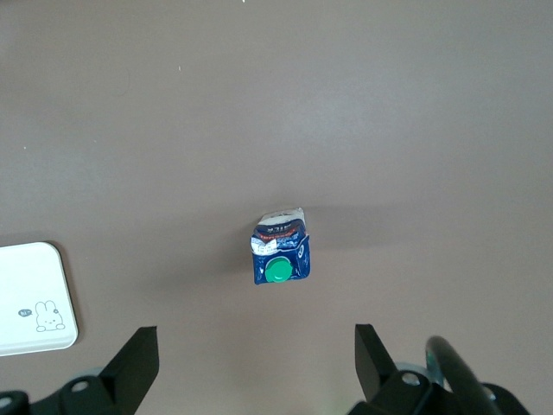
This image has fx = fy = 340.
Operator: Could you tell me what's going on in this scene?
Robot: A small blue carton-like item with a round green cap rests on a smooth grayish surface. At the left edge is part of a white, rounded object with a little bunny drawing on it. Dark gripper parts reach in from the bottom.
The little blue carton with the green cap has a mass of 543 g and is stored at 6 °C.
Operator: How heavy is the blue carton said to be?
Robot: 543 g
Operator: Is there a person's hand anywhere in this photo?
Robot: No, there's no hand in view.
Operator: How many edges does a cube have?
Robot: Twelve edges
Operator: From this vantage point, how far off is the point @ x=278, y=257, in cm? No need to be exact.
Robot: 42cm
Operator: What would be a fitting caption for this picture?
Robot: A small blue carton with a green cap sits on a plain grayish surface near a robot gripper.
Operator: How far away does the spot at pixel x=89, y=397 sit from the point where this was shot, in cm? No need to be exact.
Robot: 10cm
